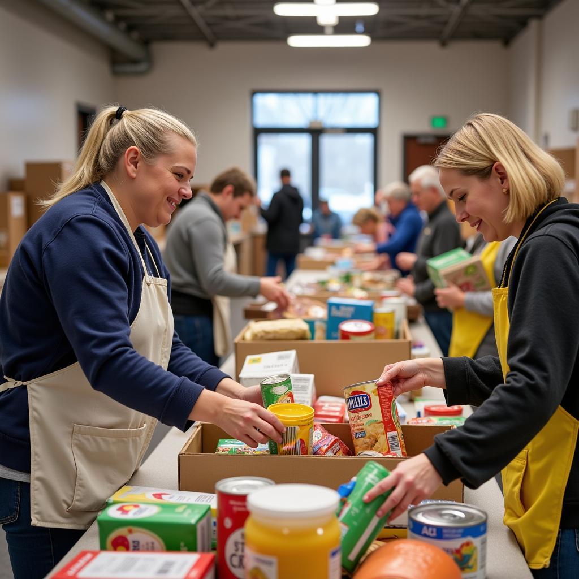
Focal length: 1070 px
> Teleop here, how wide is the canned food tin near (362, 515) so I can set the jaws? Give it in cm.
6.6 cm wide.
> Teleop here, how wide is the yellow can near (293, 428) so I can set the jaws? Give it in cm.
7.3 cm wide.
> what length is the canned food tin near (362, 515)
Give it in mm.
It measures roughly 159 mm.
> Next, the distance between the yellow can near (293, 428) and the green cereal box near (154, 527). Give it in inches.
Around 12.5 in.
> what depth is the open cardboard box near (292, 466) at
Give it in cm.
About 174.5 cm from the camera.
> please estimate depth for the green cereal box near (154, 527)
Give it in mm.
That's 1520 mm.
